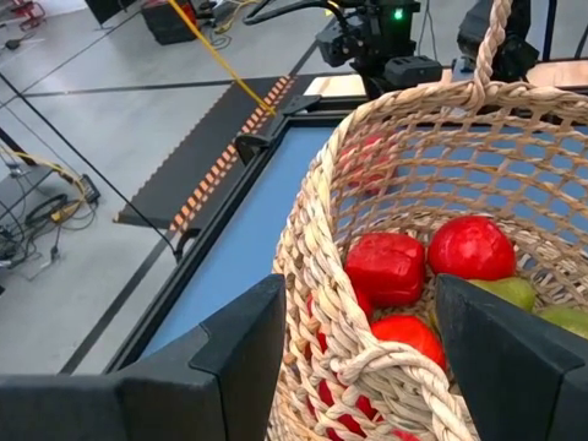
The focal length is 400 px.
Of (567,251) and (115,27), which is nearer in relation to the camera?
(567,251)

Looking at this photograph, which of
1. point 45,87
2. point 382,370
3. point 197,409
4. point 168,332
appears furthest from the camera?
point 45,87

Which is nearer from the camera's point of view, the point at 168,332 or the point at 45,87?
the point at 168,332

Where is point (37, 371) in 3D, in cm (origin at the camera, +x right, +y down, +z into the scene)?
(-105.9, 62.8, 170.3)

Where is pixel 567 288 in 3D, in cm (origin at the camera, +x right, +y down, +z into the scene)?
(25.7, 6.4, 35.1)

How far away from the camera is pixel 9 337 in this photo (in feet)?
6.250

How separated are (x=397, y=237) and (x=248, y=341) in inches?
13.81

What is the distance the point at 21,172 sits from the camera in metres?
2.723

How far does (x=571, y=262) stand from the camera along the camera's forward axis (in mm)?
351

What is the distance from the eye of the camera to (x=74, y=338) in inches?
69.39

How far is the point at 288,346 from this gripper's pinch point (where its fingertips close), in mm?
154

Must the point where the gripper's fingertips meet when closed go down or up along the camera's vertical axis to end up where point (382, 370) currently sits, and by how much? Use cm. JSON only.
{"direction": "down", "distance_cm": 4.7}

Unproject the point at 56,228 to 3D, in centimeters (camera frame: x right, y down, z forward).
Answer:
(-139.9, 4.8, 244.2)

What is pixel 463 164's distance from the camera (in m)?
0.378

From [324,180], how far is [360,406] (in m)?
0.128

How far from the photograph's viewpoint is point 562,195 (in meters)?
0.335

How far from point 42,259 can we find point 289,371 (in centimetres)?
244.6

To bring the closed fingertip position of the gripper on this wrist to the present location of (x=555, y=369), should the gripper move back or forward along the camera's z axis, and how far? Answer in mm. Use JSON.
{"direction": "back", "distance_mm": 53}

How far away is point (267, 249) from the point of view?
0.562 metres

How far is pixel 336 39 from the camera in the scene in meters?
0.439

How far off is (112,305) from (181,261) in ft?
4.774

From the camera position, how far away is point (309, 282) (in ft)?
0.735

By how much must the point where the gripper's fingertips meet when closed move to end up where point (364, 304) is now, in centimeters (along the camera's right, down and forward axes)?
(5.0, 6.0, 26.7)

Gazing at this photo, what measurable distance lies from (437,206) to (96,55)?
16.948ft

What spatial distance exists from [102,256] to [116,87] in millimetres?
2210

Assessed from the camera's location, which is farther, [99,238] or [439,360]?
[99,238]

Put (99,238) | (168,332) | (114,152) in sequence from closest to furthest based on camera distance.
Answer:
1. (168,332)
2. (99,238)
3. (114,152)
